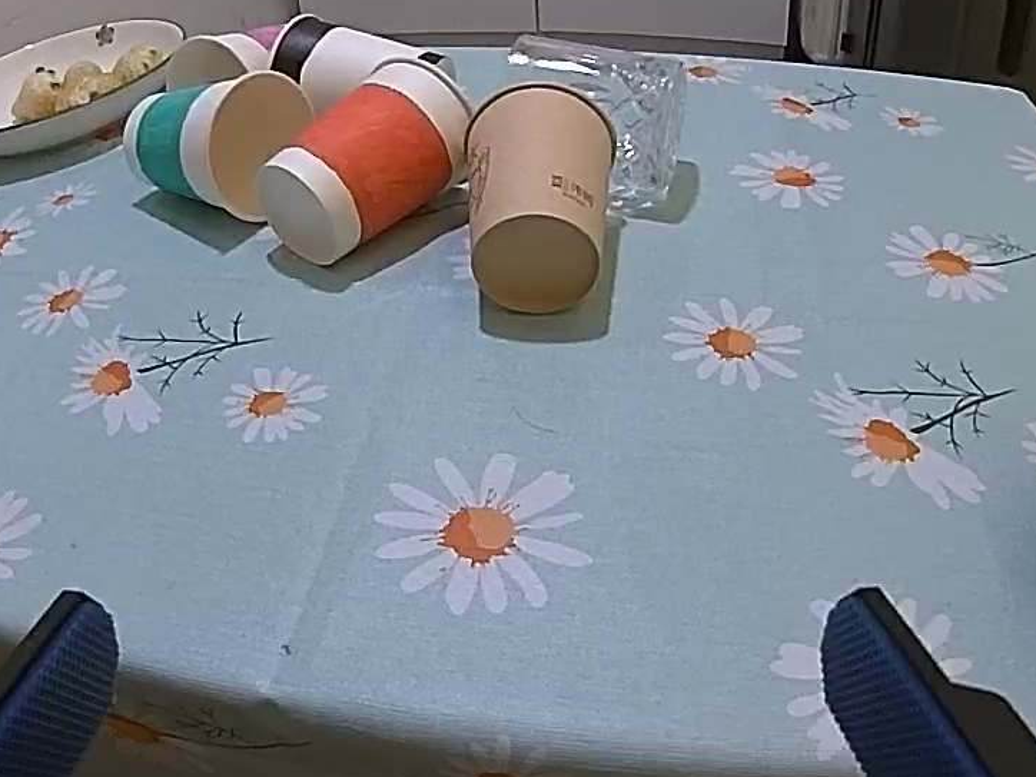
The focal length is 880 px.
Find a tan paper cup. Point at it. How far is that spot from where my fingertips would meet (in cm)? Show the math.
Where the fingertips would meet: pixel (470, 606), depth: about 12.9 cm
Tan paper cup: pixel (541, 149), depth: about 35.2 cm
Forward = object depth - fingertip depth = 35.2 - 12.9 = 22.3 cm
Right of the fingertips: about 3.1 cm
Down from the fingertips: about -12.4 cm
Straight-line distance = sqrt(forward^2 + right^2 + down^2) = sqrt(22.3^2 + 3.1^2 + (-12.4)^2) = 25.7 cm
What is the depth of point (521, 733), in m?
0.221
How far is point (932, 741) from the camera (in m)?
0.077
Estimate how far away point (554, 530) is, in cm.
27.5
